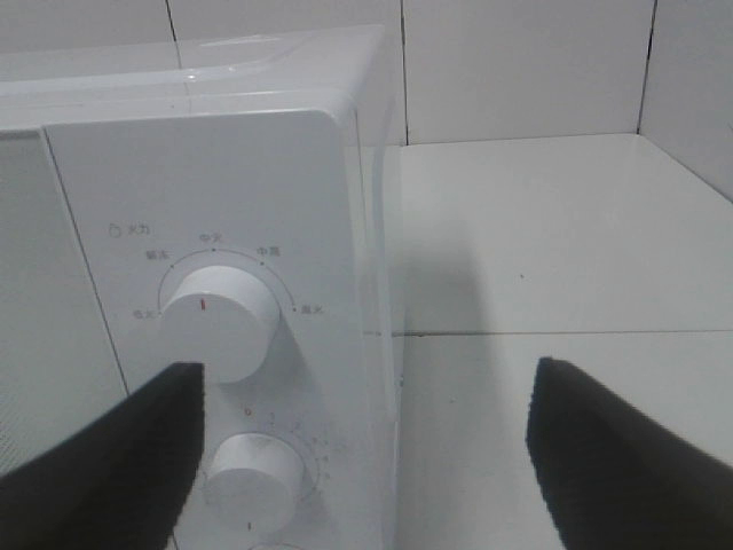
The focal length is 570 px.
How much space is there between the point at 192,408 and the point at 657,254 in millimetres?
595

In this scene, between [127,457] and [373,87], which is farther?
[373,87]

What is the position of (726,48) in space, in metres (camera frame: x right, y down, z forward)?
(0.448, -0.254, 0.717)

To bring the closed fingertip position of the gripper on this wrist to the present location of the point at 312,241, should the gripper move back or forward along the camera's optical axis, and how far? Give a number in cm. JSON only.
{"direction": "forward", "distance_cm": 6.7}

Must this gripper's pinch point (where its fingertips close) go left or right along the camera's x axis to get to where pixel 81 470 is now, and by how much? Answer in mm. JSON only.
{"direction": "left", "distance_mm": 38}

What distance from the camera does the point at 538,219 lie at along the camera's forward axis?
703 mm

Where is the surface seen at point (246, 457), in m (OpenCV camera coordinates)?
(-0.045, 0.077, 0.215)

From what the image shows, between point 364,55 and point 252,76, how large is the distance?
0.06 meters

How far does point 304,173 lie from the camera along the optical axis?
178 mm

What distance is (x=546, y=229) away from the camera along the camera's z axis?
67.4cm

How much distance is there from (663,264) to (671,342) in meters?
0.14

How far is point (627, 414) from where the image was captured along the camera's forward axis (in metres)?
0.09

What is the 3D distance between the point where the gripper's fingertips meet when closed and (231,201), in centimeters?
9.0

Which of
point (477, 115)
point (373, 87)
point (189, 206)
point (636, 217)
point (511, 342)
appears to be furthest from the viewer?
point (477, 115)

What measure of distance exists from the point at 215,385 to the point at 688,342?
15.95 inches

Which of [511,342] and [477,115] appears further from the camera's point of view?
[477,115]

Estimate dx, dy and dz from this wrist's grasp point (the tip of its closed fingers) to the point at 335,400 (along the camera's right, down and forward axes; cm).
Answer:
(-1.2, 2.4, 9.4)

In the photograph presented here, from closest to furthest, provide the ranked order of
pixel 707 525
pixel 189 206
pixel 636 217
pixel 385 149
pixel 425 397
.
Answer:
pixel 707 525 → pixel 189 206 → pixel 385 149 → pixel 425 397 → pixel 636 217

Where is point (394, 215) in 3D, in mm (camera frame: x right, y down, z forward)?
(19, -24, 376)

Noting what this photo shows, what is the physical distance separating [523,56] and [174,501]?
962 millimetres

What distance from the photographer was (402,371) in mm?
455

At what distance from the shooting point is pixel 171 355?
0.19 metres

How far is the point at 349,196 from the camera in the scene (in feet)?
0.60

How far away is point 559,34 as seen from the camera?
925 millimetres

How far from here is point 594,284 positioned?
21.83 inches

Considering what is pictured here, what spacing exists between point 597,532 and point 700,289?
518 millimetres

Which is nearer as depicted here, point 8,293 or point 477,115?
point 8,293
